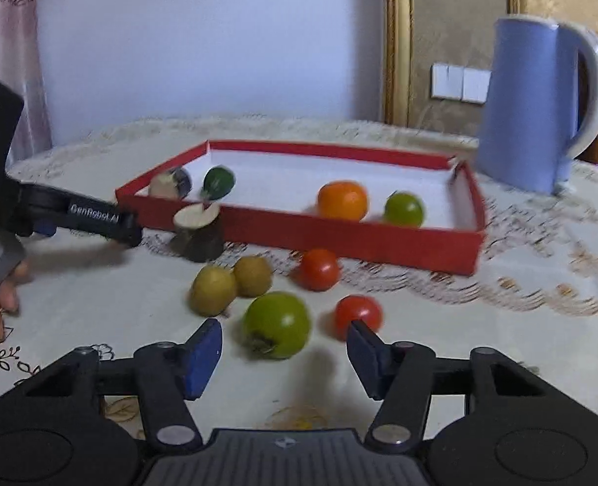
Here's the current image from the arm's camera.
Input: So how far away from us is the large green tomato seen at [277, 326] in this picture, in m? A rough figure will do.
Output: 0.17
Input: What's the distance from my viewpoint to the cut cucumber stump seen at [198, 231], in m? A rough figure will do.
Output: 0.25
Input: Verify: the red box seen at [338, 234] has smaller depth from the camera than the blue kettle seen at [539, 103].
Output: yes
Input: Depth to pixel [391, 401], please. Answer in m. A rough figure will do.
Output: 0.07
